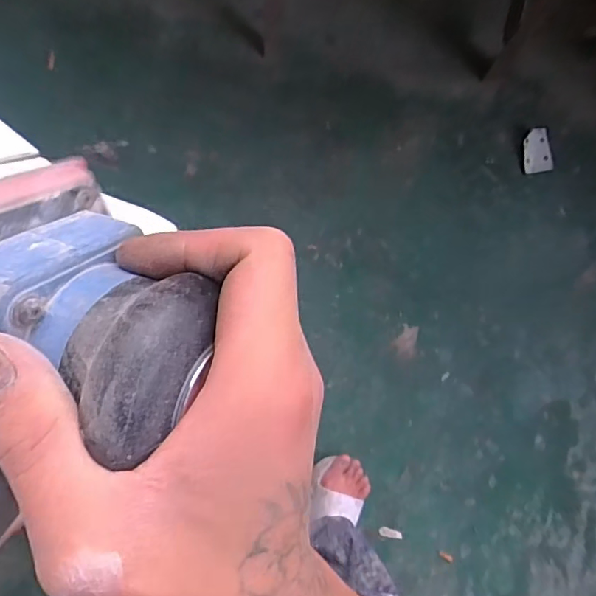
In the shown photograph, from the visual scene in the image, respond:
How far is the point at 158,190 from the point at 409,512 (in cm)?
86.0

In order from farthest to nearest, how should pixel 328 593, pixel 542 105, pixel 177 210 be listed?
pixel 542 105
pixel 177 210
pixel 328 593

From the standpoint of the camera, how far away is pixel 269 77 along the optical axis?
3.504 feet

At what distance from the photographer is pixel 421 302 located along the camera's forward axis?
110.3 cm

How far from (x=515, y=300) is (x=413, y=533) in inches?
21.64

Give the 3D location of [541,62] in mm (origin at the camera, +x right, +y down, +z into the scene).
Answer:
(498, -482, 1038)

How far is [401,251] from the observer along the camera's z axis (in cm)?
110.2

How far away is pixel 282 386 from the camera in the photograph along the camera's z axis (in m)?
0.140

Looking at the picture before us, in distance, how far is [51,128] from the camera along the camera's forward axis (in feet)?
3.341

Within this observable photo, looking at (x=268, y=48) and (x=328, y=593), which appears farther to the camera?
(x=268, y=48)

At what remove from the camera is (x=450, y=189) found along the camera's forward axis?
3.662ft

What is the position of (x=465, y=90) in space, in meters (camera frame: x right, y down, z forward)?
(0.357, -0.441, 1.079)

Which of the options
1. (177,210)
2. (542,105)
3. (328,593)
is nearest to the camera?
(328,593)

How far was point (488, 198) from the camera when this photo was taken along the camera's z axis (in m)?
1.121

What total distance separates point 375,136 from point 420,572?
0.937 metres

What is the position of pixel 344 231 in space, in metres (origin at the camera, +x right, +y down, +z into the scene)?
(0.098, -0.140, 1.077)

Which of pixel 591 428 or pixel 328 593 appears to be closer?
pixel 328 593

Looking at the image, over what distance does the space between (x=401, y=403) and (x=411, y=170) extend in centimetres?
50.4

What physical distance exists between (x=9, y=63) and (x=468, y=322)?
3.551 feet

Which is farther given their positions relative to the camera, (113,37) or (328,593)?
(113,37)

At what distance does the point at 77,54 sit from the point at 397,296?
82.2cm

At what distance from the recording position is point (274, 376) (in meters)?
0.139

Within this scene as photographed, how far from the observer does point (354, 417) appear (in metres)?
1.087
